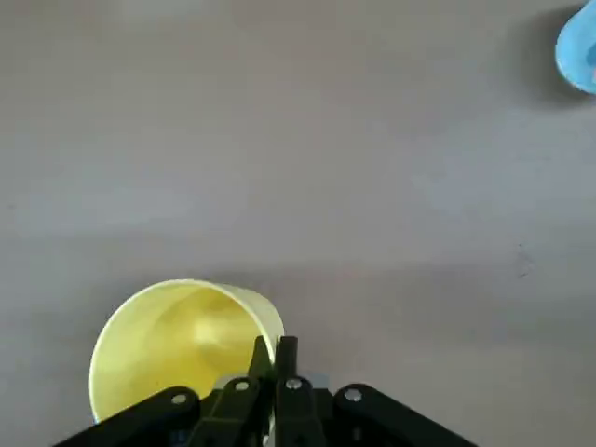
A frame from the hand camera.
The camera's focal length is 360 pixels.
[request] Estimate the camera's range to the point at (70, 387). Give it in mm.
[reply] The point at (70, 387) sits about 421 mm away.
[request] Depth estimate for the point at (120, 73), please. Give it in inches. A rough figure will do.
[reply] Roughly 16 in.
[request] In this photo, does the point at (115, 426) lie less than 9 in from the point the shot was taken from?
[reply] Yep.
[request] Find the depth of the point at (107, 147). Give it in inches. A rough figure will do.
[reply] 16 in.
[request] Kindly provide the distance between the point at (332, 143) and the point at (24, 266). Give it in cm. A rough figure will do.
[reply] Roughly 40 cm in a straight line.
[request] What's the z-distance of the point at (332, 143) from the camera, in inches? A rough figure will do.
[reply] Close to 14 in.
